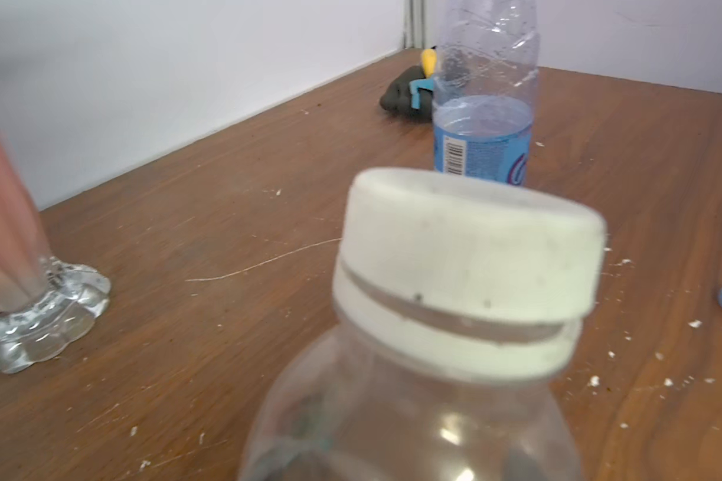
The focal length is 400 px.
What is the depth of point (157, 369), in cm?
25.7
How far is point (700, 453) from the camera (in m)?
0.191
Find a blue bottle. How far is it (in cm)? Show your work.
Position in the image: (489, 39)
Edge pixels: (440, 40), (538, 48)
Apparent size = √((538 − 440)² + (48 − 40)²) = 98 px
Real size ≈ 6.1 cm
Depth = focal length × real size ÷ apparent size = 400 × 6.1 ÷ 98 = 24.9 cm
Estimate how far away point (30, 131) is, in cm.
42.3
